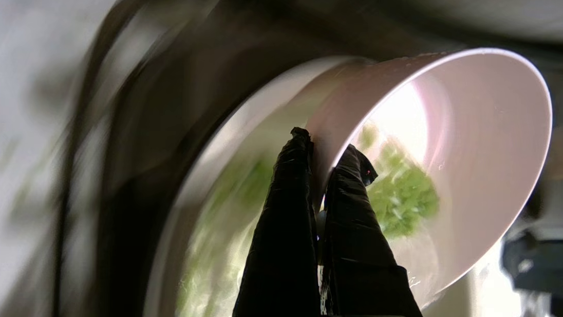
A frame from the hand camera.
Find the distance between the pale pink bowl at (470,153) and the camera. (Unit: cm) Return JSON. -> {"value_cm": 19.5}
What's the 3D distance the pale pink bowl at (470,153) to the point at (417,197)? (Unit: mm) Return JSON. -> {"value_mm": 39}
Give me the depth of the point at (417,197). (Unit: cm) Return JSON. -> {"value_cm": 20.5}
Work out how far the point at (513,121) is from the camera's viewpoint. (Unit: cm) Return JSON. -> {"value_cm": 17.4}
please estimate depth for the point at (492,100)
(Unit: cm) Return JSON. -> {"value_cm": 17.1}
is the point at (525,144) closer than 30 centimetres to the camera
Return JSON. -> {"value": true}
